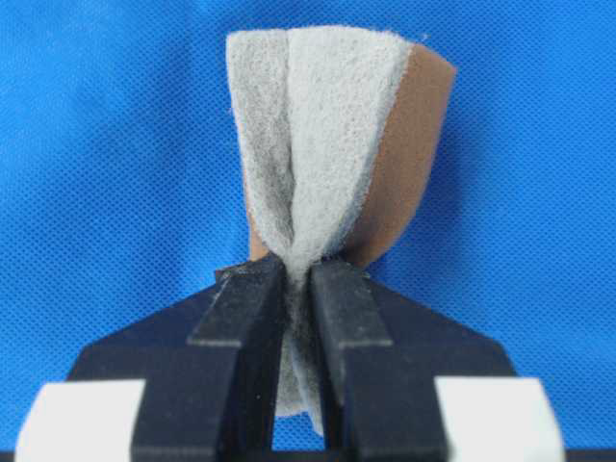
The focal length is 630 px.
Prompt: the depth at point x=62, y=280?
Response: 0.180 m

Prompt: distance from camera to point x=126, y=156?
Response: 0.182 m

Prompt: How far does point x=489, y=190 lie from the point of view of this shot?
Response: 0.181 m

Prompt: Need depth of point x=456, y=117 from the camera.
Response: 0.183 m

Prompt: Give the 3D distance separating point x=452, y=301 and point x=64, y=91.
Response: 0.129 m

Prompt: Are the camera and point x=452, y=301 separated by more than 0.08 m? Reply YES or NO.
Response: YES

Prompt: How far away does point x=591, y=293 sit from the point where this was shot?
Response: 0.177 m

Prompt: Determine the distance from point x=456, y=117 to point x=62, y=280.
Response: 0.124 m

